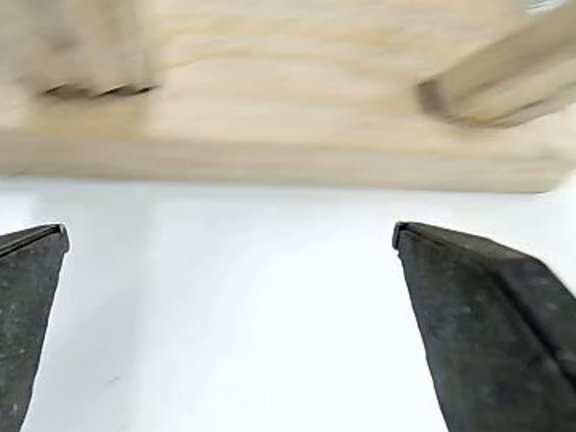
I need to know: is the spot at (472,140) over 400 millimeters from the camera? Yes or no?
no
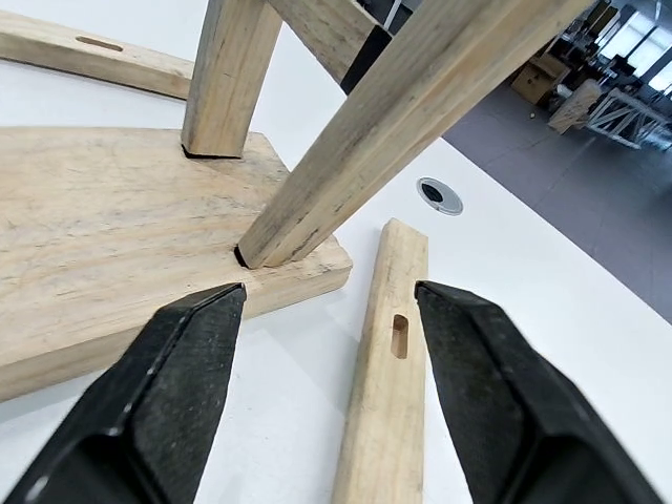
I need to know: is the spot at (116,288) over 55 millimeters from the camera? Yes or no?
yes
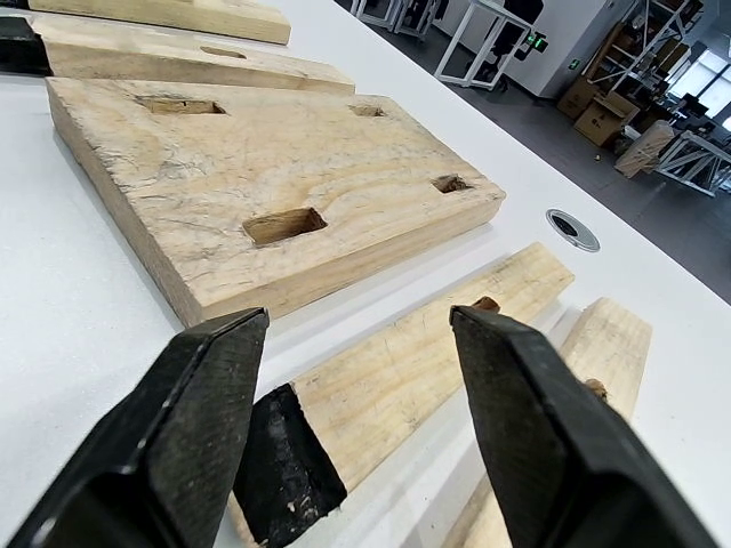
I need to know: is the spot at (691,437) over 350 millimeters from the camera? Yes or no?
no
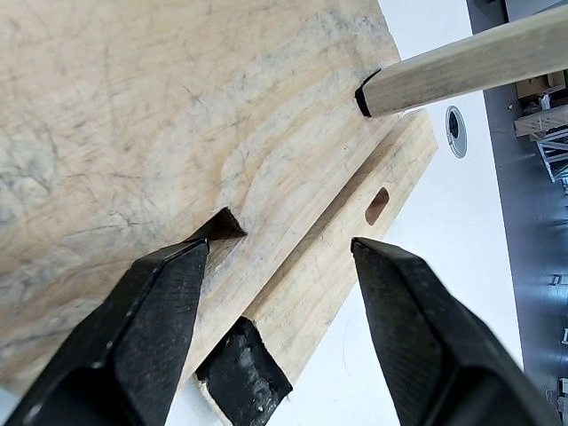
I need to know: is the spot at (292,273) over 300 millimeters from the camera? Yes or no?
no
